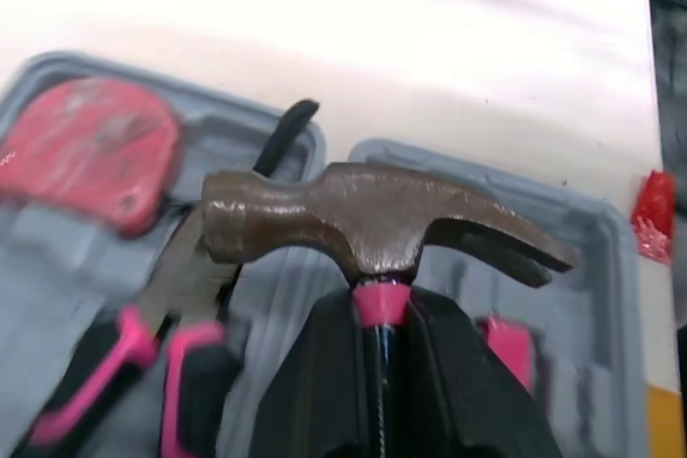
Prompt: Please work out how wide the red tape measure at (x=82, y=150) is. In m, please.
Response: 0.061

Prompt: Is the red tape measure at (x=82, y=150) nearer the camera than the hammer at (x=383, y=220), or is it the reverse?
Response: hammer

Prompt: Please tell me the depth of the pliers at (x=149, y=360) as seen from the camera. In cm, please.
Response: 15.0

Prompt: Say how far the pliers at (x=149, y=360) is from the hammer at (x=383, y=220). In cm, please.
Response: 9.6

